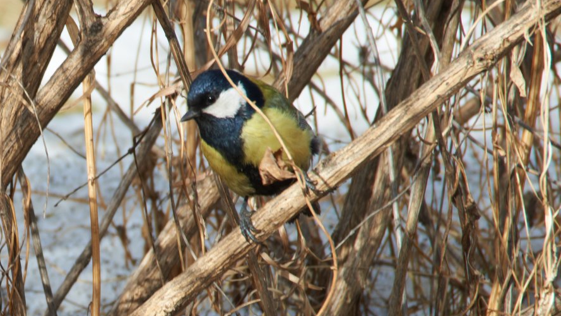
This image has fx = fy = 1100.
Compute the depth of the great tit in camera coordinates. Use a full sentence.
Answer:
From where the picture was taken, the great tit is about 18.5 inches away.
What's the great tit's width? Use a full sentence.
Answer:
Measured across, the great tit comes to 2.4 inches.
